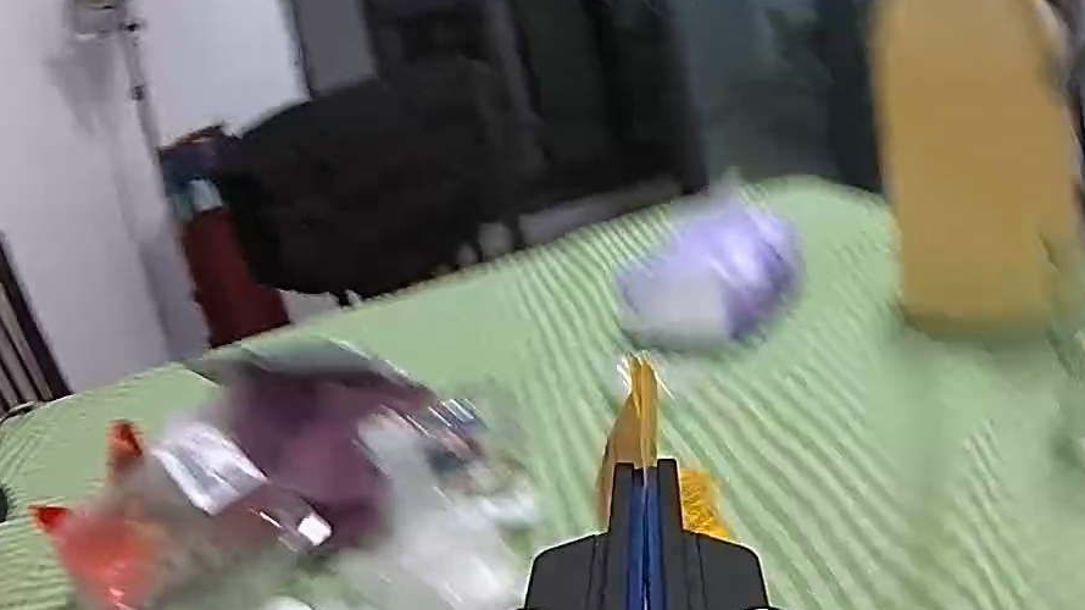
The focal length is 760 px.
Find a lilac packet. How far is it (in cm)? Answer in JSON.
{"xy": [713, 262], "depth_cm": 53.1}
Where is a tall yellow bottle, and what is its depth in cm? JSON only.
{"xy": [974, 140], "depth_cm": 43.1}
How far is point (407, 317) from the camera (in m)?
0.752
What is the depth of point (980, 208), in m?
0.445
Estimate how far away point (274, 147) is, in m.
1.141
